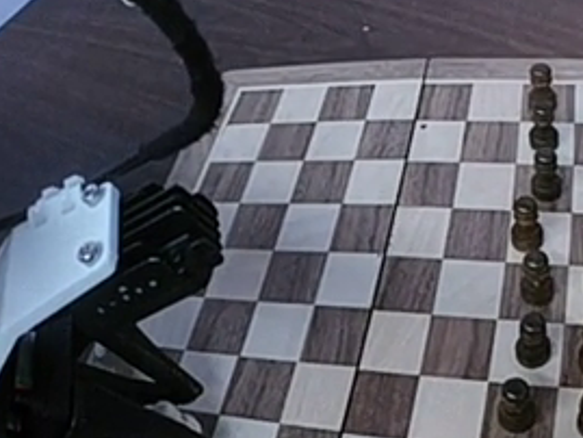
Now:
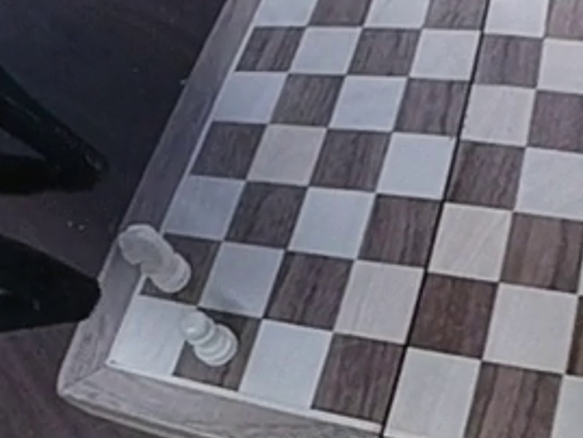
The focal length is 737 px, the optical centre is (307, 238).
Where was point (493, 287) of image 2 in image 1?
[414, 379]
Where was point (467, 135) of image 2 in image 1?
[392, 251]
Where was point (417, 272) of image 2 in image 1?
[350, 370]
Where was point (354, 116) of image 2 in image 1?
[296, 239]
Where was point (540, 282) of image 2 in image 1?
[455, 373]
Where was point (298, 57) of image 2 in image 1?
[248, 189]
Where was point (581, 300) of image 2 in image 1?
[491, 385]
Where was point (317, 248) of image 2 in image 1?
[265, 353]
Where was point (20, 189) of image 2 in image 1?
hidden
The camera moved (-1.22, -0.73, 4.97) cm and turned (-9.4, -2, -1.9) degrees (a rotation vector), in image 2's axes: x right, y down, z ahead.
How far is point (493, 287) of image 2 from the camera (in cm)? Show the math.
Match in image 1: (414, 379)
Lens distortion: small
Without the rotation = (414, 379) rotated by (9.4, 2, 1.9) degrees = (436, 261)
Parallax in x = 436 − 493 = -57 px
Pixels from centre = 436 − 307 = 129 px
Depth = (focal length × move right − pixels from centre × move ahead) / parallax = (737 × (-1.22) − 129 × 4.97) / (-57) = (-899.14 − 641.13) / (-57) = -1540.27 / (-57) = 27.0 cm
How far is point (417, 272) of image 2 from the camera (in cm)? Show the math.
Match in image 1: (350, 370)
Lens distortion: small
Without the rotation = (350, 370) rotated by (9.4, 2, 1.9) degrees = (373, 250)
Parallax in x = 373 − 417 = -44 px
Pixels from centre = 373 − 307 = 66 px
Depth = (focal length × move right − pixels from centre × move ahead) / parallax = (737 × (-1.22) − 66 × 4.97) / (-44) = (-899.14 − 328.02) / (-44) = -1227.16 / (-44) = 27.9 cm
